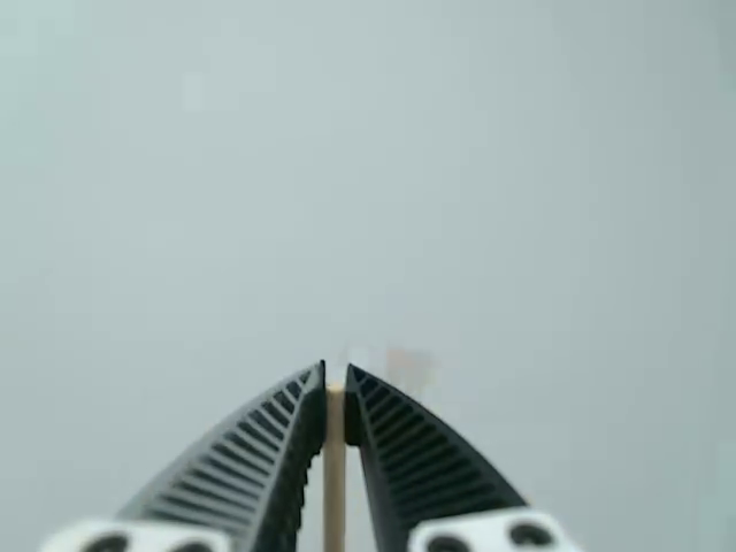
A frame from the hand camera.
Q: Find the distance between the surface at (x=642, y=221) and the camera. No need to be exact.
A: 500 mm
Q: Checking: how far is the surface at (x=619, y=343) from the surface at (x=334, y=167)? No need to be exact.
A: 323 mm
Q: Looking at this photo, is the surface at (x=619, y=343) farther from the camera than the surface at (x=334, y=167)?
A: yes
Q: The surface at (x=345, y=219) is how far from the camera? No need to be exact.
A: 449 mm
Q: Depth to the surface at (x=501, y=298), please. No need to be exact.
A: 479 mm
Q: Give me the depth of the surface at (x=485, y=252). No need to be exact.
A: 472 mm
